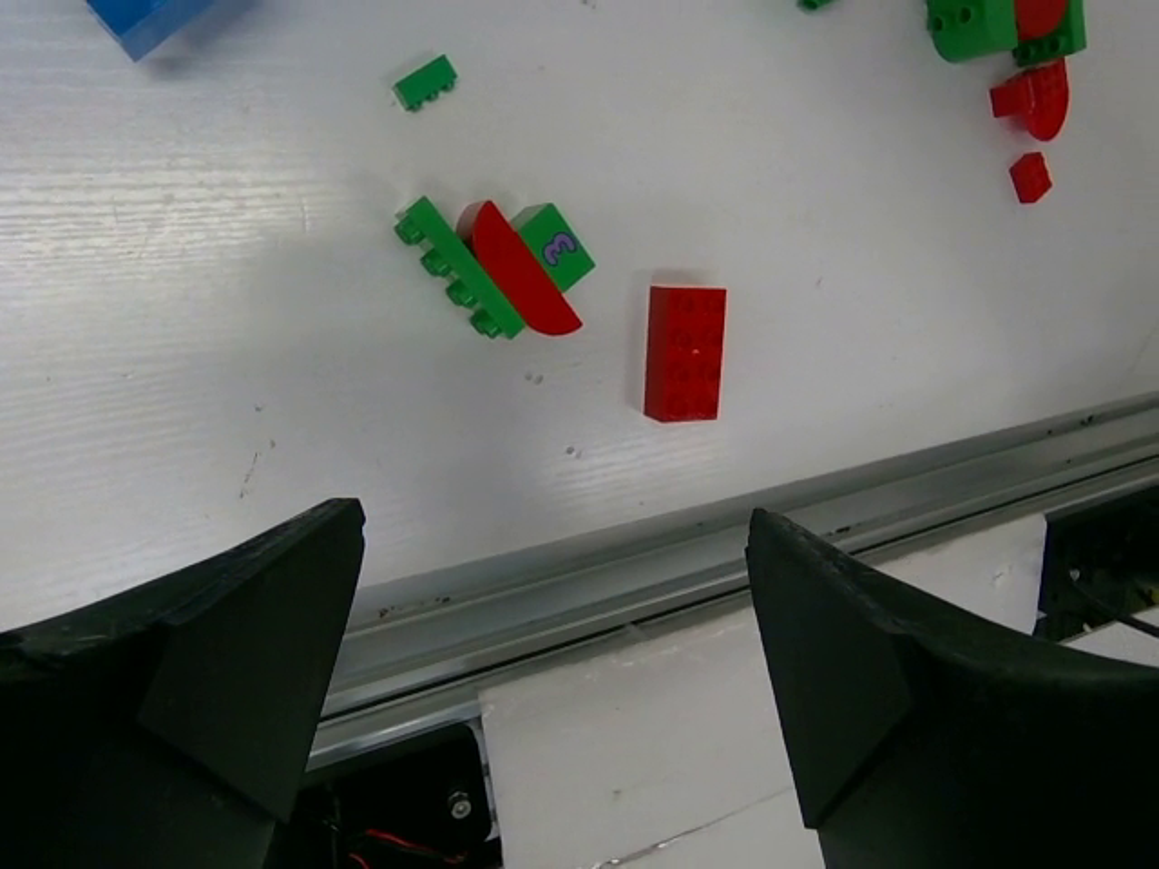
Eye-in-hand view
Operator: If the long red brick at (685, 353) were pushed straight away from the small green brick at (424, 80), which way would it move from the camera's view, left or right?
Robot: Right
Operator: If objects are stored in an array ordered by image column, with index 0 at the left, which gets the last index: the long red brick at (685, 353) or the small green brick at (424, 80)?
Robot: The long red brick
